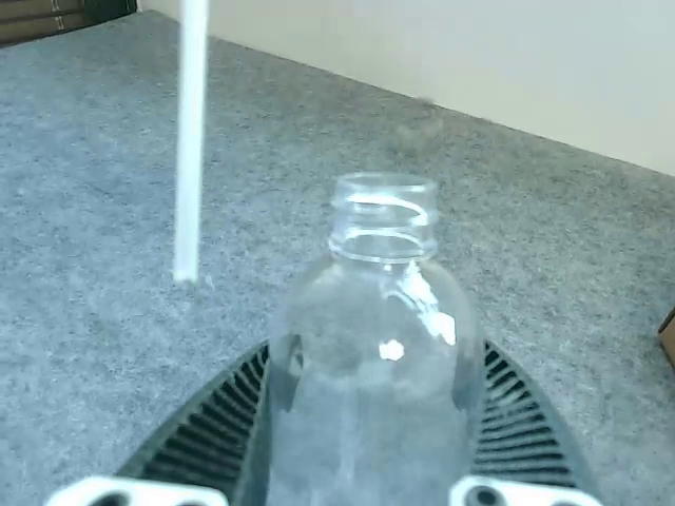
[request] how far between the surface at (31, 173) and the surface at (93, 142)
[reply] Looks like 5.5 cm.
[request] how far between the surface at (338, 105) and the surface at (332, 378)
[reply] Looks like 40.3 cm.
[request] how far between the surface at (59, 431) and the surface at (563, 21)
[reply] Looks like 42.2 cm.
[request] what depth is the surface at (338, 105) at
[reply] That's 46.3 cm.
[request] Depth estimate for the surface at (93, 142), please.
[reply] 38.9 cm.
